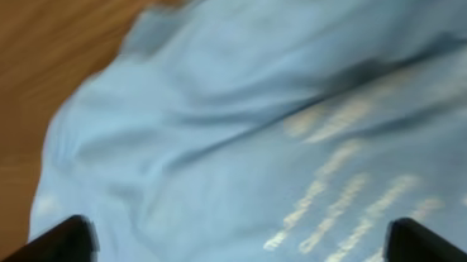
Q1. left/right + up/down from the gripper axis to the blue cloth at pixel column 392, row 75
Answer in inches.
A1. It's 3.6 in right and 0.9 in down.

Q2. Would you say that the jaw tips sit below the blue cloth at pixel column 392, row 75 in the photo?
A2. Yes.

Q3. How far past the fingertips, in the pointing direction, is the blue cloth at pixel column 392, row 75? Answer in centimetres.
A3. Looks like 15.4 cm.

